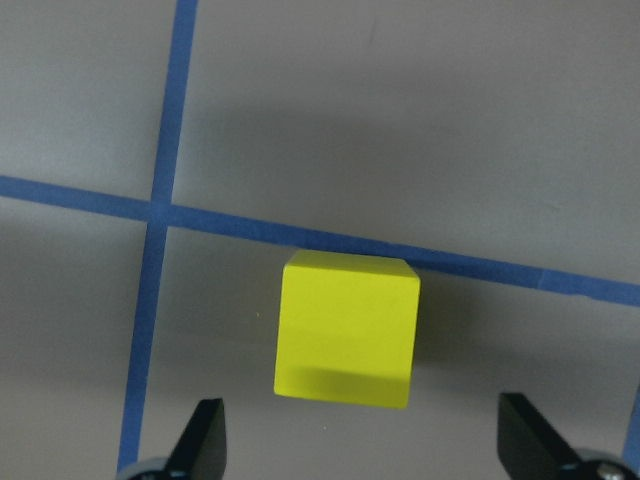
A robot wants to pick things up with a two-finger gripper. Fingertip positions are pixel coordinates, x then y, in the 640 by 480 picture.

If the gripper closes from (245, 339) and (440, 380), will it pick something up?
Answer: Yes

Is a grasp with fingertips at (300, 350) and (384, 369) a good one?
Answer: No

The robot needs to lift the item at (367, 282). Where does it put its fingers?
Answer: [[263, 309], [430, 325]]

